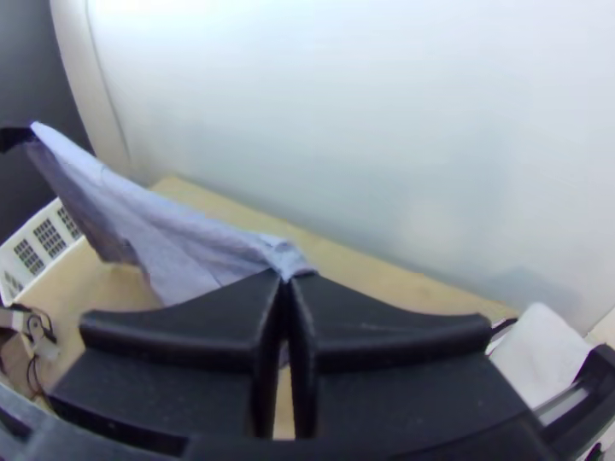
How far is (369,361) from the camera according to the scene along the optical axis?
4.1 cm

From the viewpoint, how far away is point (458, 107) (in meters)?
0.41

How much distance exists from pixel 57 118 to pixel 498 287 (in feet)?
6.82

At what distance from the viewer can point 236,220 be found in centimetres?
78.0

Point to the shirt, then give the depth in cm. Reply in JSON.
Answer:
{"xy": [168, 230], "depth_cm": 13.9}

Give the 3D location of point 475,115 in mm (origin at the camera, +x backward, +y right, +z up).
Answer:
(-404, 285, 181)

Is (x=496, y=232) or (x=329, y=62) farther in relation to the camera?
(x=496, y=232)

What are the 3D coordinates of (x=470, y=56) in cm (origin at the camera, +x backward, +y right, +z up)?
(-34.3, 26.0, 25.7)

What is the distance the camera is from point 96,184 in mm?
140

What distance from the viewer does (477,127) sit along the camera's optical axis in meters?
0.42

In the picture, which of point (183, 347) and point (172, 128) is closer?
point (183, 347)

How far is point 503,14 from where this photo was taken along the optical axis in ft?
0.87

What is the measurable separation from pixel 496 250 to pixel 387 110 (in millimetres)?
385

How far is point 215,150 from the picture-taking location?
31.07 inches

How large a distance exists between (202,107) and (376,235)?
563mm

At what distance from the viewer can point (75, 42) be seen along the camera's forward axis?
818mm

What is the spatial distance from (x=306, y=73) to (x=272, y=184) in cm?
32.6
